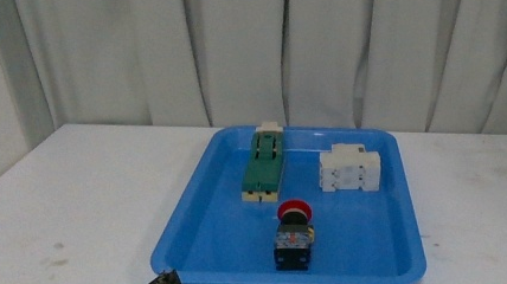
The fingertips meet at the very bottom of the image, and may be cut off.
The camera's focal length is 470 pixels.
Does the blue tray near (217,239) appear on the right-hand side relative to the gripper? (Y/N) N
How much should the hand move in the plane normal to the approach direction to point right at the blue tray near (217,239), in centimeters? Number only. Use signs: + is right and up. (-12.6, -25.3)
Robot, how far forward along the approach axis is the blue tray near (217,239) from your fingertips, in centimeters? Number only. 34.5
